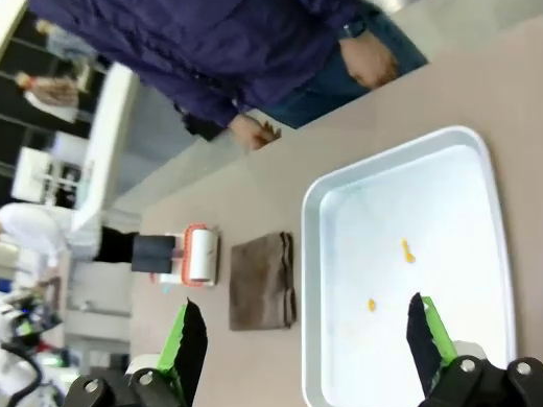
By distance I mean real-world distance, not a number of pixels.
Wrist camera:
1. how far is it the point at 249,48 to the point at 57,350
247.5 cm
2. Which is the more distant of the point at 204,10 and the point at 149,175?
The point at 149,175
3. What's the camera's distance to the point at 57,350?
218.6 cm
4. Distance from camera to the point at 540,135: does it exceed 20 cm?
Yep
